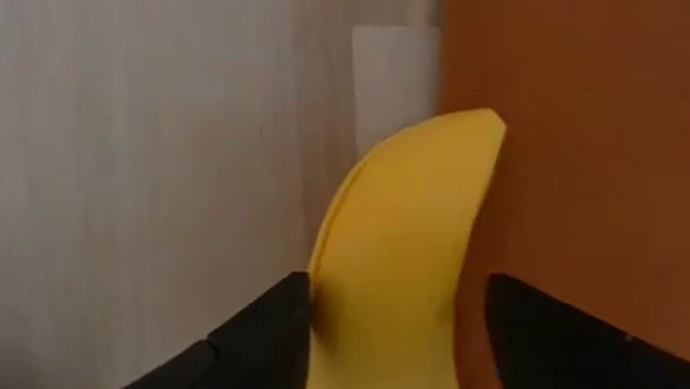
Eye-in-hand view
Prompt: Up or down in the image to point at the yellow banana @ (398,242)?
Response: up

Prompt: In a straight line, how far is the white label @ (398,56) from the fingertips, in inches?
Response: 2.3

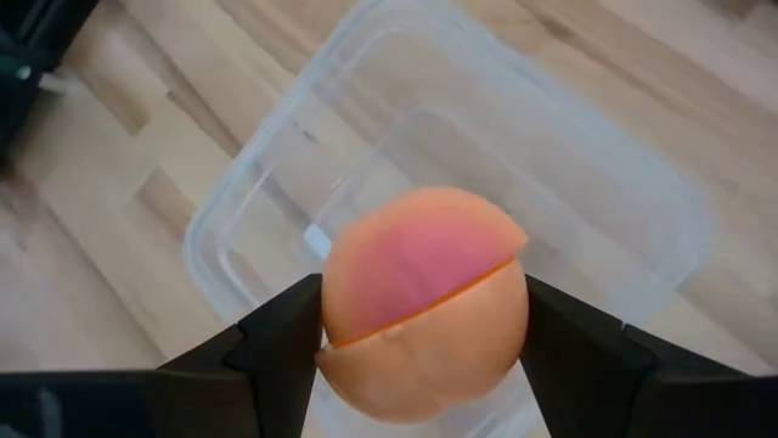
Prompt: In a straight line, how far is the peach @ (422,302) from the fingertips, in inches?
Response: 1.2

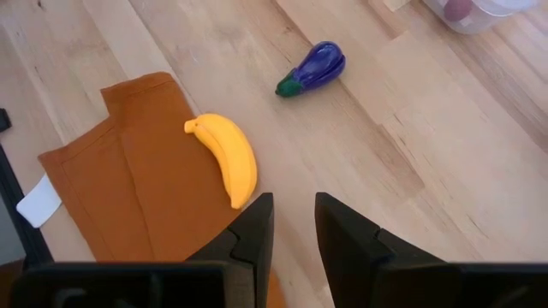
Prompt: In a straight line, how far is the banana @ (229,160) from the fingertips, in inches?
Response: 6.0

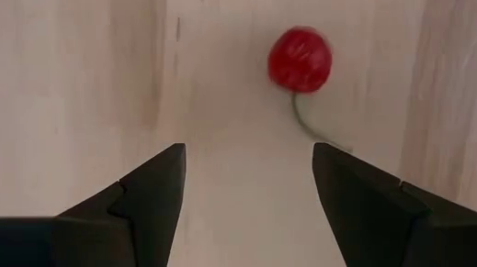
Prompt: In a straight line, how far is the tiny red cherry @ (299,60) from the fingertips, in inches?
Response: 1.6

